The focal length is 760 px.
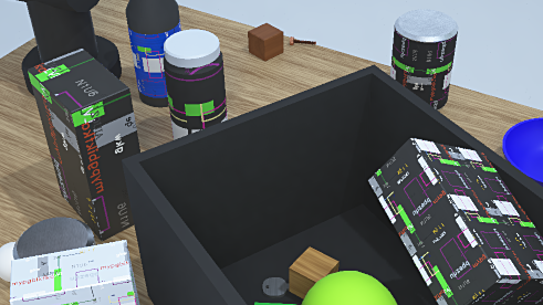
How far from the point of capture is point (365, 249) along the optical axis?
768mm

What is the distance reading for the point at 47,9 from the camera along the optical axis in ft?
3.040

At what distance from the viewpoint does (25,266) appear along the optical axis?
0.514m

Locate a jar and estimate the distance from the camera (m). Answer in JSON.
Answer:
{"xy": [194, 81], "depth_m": 0.814}

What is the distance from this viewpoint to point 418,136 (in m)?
0.686

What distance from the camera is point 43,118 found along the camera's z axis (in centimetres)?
77.0

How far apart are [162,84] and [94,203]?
244mm

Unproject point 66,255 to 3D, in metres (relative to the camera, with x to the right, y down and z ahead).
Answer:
(-0.141, 0.072, 0.522)

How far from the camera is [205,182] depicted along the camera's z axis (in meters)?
0.675

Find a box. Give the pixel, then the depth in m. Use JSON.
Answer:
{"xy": [87, 137], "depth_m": 0.709}

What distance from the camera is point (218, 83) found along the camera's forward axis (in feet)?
2.734

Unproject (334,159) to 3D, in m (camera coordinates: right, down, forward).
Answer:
(0.062, 0.007, 0.754)

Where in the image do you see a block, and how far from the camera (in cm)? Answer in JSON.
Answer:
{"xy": [265, 41], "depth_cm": 103.4}

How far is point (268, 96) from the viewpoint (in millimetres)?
987

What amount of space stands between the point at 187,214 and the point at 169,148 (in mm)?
79
